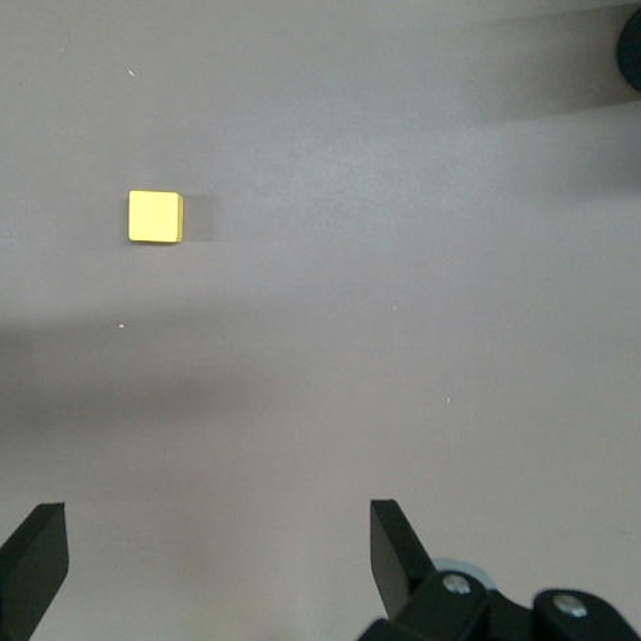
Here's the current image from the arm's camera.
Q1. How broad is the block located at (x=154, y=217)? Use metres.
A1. 0.058 m

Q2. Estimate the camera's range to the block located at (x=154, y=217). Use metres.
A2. 0.522 m

